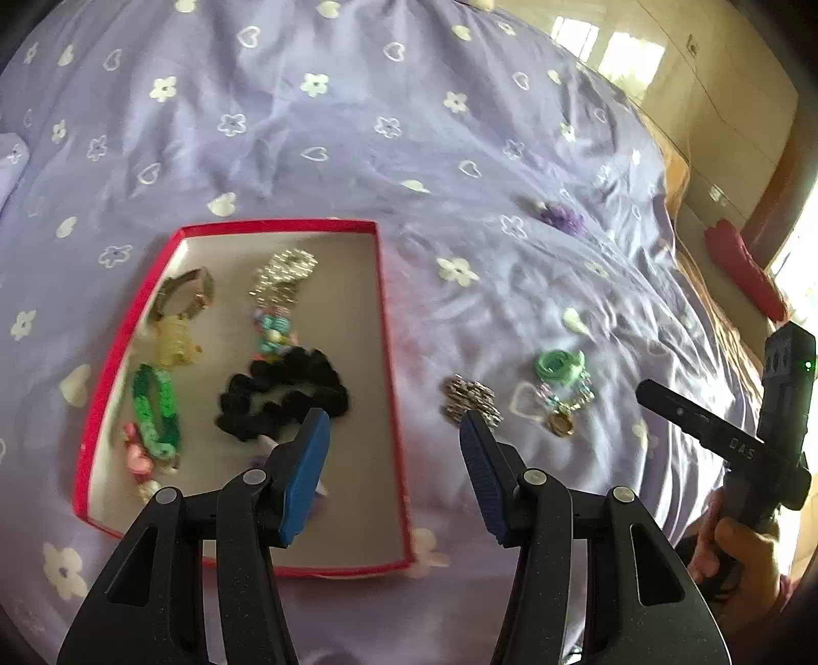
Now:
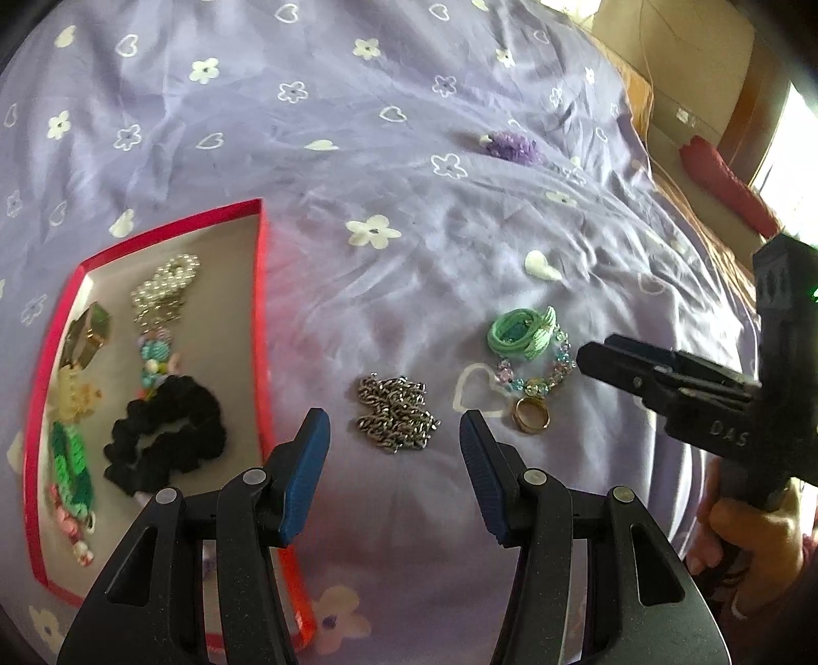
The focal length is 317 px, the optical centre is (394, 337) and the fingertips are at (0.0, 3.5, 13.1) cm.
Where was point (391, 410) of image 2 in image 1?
[470, 404]
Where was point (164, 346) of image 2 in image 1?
[286, 321]
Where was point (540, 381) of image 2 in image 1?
[568, 402]
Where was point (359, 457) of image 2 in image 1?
[447, 433]
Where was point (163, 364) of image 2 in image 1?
[284, 337]
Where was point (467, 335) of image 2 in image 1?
[521, 361]
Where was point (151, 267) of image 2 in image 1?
[263, 251]
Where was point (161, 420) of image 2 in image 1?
[280, 382]
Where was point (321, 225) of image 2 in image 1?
[418, 256]
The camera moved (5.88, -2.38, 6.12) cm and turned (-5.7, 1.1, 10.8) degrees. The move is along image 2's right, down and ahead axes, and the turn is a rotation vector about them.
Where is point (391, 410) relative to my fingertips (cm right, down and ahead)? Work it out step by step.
Match in image 1: (470, 404)
Lens distortion: small
Without the rotation = (470, 404) rotated by (5.7, -1.1, -10.8) degrees = (471, 357)
Disparity in x = 471 − 391 = 80 px
Pixels from centre = 471 − 394 = 77 px
Depth = (focal length × move right − pixels from centre × move ahead) ÷ disparity = (317 × 5.88 − 77 × 6.12) ÷ 80 = (1863.96 − 471.24) ÷ 80 = 1392.72 ÷ 80 = 17.4 cm
Right of the camera = (x − centre x) × depth ÷ focal length = (391 − 394) × 17.4 ÷ 317 = -0.2 cm
Down from the camera = (y − centre y) × depth ÷ focal length = (410 − 337) × 17.4 ÷ 317 = 4.0 cm
From the fingertips = (right, down, depth) − fingertips = (-0.2, 4.0, 17.4) − (0.0, 3.5, 13.1) = (-0.2, 0.5, 4.3) cm
If I closed now, would that point be between the fingertips? no
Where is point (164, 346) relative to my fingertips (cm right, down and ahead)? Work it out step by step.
Match in image 1: (286, 321)
Lens distortion: too large to triangulate
Estimated depth ≈ 16.3 cm
Right of the camera ≈ -14.6 cm
Down from the camera ≈ 0.6 cm
From the fingertips = (right, down, depth) − fingertips = (-14.6, 0.6, 16.3) − (0.0, 3.5, 13.1) = (-14.6, -2.9, 3.2) cm
If I closed now, would that point be between the fingertips? no
